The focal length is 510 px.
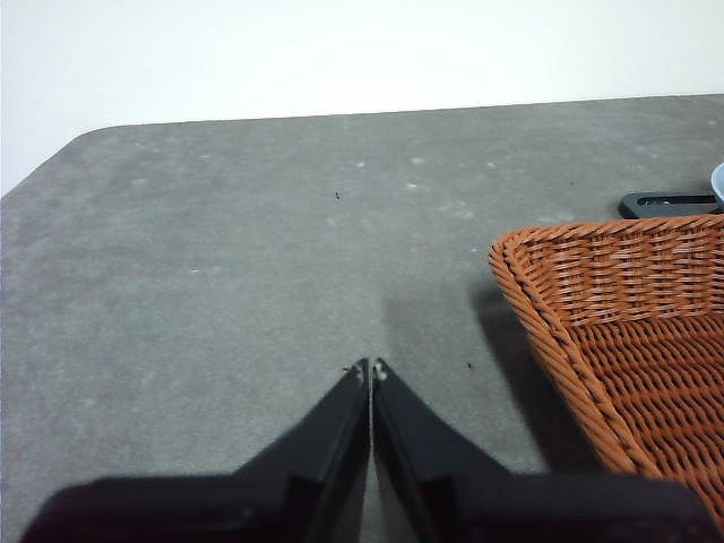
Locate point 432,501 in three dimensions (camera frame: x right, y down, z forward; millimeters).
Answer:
(8, 30, 67)

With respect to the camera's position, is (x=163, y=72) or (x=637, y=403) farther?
(x=163, y=72)

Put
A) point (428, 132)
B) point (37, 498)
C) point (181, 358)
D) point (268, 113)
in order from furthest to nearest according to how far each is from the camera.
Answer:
point (268, 113) > point (428, 132) > point (181, 358) > point (37, 498)

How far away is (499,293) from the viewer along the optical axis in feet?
1.184

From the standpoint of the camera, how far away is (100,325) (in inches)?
13.46

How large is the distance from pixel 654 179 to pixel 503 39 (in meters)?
0.298

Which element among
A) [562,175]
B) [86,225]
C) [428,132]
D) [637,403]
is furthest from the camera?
[428,132]

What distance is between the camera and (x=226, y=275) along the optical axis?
38.9cm

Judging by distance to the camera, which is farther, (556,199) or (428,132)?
(428,132)

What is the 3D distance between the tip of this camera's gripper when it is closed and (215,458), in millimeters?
156

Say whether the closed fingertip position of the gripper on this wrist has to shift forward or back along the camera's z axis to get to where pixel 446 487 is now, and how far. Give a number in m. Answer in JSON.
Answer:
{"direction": "back", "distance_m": 0.073}

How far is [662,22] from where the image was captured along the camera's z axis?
27.32 inches

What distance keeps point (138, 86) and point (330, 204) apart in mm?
371

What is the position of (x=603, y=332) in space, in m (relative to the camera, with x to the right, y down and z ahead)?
(0.140, 0.036, 0.311)

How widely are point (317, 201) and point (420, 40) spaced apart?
1.065ft

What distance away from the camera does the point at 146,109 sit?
2.270 ft

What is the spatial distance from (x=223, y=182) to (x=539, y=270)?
1.164 ft

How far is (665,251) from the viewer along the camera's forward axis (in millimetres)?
312

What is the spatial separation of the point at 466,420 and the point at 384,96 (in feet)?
1.808

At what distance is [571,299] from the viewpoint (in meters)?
0.313

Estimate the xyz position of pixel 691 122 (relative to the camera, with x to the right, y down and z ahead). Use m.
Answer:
(0.406, -0.189, 0.652)

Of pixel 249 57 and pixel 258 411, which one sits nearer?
pixel 258 411

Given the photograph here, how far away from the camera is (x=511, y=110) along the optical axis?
0.717 m

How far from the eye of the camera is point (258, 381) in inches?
11.63

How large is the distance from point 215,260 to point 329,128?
0.333 m

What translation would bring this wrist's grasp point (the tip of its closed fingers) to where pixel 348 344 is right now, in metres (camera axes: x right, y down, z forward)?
(-0.013, 0.018, 0.188)

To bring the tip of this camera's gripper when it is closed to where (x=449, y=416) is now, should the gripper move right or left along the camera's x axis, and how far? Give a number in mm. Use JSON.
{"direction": "right", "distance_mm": 42}
